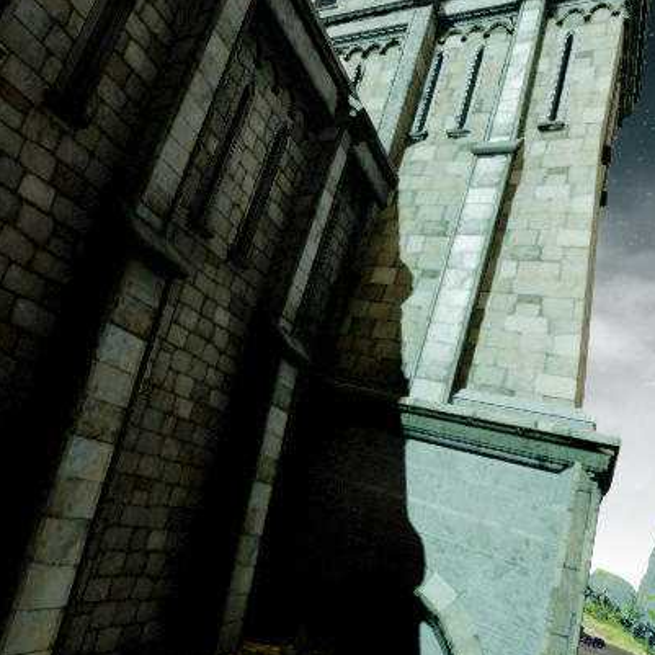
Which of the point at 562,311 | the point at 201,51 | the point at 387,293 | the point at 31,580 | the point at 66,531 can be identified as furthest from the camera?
the point at 387,293

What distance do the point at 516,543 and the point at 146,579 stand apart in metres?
5.41

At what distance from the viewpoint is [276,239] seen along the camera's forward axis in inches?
353

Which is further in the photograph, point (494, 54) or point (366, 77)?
point (366, 77)

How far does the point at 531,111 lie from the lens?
1152cm

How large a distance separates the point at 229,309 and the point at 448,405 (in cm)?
396

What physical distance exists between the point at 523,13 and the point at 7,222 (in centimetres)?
1202

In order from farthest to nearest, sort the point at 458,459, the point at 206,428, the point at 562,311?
the point at 562,311 → the point at 458,459 → the point at 206,428

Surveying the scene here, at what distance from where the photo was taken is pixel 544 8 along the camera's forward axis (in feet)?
39.5

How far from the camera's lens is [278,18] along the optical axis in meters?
7.96

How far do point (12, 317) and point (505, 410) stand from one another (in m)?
7.15

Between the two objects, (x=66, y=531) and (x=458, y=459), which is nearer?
(x=66, y=531)

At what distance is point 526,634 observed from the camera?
739 cm

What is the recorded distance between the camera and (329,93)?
373 inches

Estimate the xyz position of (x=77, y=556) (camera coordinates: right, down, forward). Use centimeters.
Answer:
(-242, 222, 488)

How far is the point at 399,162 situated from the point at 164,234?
7798 millimetres

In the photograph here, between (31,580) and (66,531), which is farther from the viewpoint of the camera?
(66,531)

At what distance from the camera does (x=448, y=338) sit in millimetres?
9390

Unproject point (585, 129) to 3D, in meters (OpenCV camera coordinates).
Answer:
(5.13, -3.92, 10.82)

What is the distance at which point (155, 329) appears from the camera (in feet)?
18.8

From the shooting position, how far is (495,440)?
840cm

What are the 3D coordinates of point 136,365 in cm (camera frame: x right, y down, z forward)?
(-206, 41, 552)

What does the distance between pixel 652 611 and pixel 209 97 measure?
139ft
